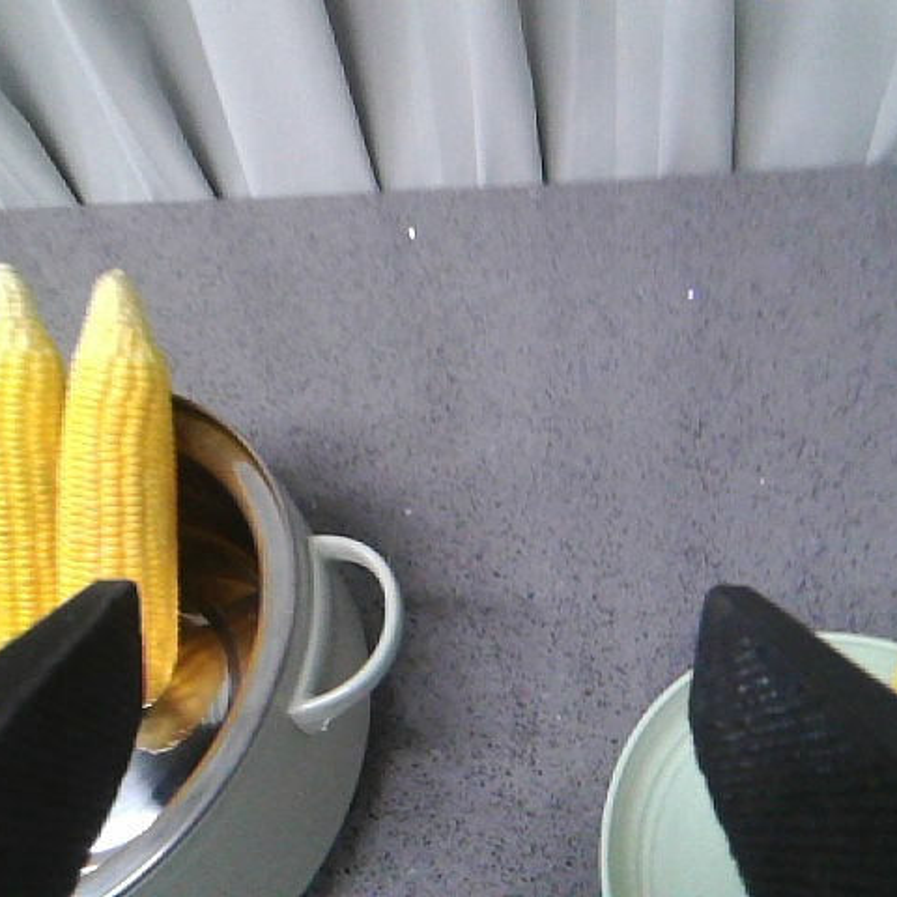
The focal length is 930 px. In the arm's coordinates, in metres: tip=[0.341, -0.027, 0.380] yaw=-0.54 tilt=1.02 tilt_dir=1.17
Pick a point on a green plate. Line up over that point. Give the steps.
Green plate: pixel (664, 849)
Spot straight below the gripper: below the image
Gap right in the image ≈ 0.041 m
Gap up in the image ≈ 0.040 m
Image right, in the arm's axes = (cos(yaw), sin(yaw)) = (cos(-0.54), sin(-0.54)) = (0.858, -0.514)
Image up, in the arm's axes = (-sin(yaw), cos(yaw)) = (0.514, 0.858)
Move = gap right × image right + gap up × image up = 0.041 × (0.858, -0.514) + 0.040 × (0.514, 0.858) = (0.056, 0.013) m
New position = tip + move = (0.341, -0.027) + (0.056, 0.013) = (0.397, -0.014) m
Length of the move = √(0.056² + 0.013²) = 0.057 m
Lined up before the move (within 0.02 m)? 0.057 ≥ 0.02, so no
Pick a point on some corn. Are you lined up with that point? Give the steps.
Corn: pixel (116, 499)
Spot straight below the gripper: below the image
Gap right in the image ≈ -0.160 m
Gap up in the image ≈ 0.148 m
Image right, in the arm's axes = (cos(yaw), sin(yaw)) = (cos(-0.54), sin(-0.54)) = (0.858, -0.514)
Image up, in the arm's axes = (-sin(yaw), cos(yaw)) = (0.514, 0.858)
Move = gap right × image right + gap up × image up = -0.160 × (0.858, -0.514) + 0.148 × (0.514, 0.858) = (-0.061, 0.209) m
New position = tip + move = (0.341, -0.027) + (-0.061, 0.209) = (0.280, 0.182) m
Length of the move = √((-0.061)² + 0.209²) = 0.218 m
Lined up (within 0.02 m)? 0.218 ≥ 0.02, so no
